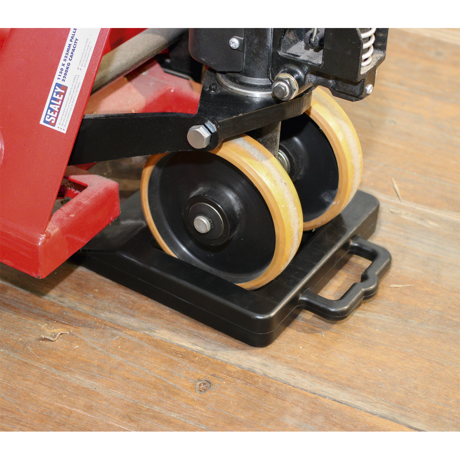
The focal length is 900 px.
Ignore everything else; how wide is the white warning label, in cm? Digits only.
3.1

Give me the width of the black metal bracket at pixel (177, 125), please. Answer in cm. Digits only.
4.1

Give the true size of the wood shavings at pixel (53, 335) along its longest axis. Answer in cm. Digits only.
3.4

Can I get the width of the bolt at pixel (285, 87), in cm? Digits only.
2.7

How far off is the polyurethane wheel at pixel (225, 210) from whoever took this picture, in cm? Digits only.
105.8

